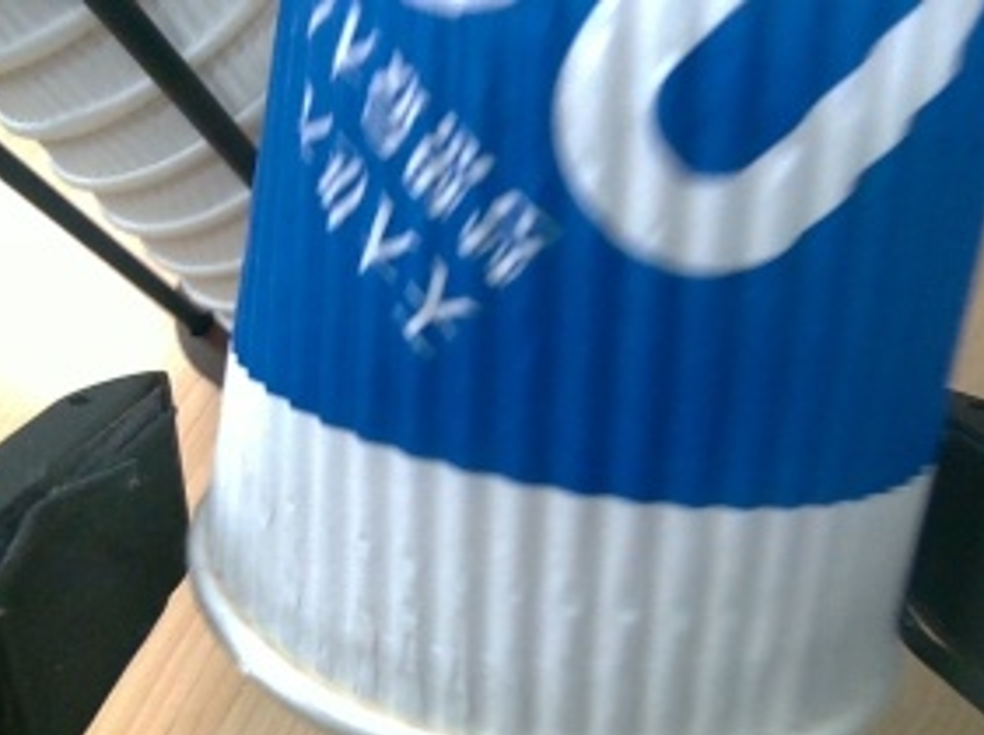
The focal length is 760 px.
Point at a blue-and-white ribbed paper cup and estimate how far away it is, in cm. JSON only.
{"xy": [621, 204], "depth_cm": 5.2}
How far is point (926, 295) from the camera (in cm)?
5.9
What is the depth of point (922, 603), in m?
0.085
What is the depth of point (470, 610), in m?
0.061
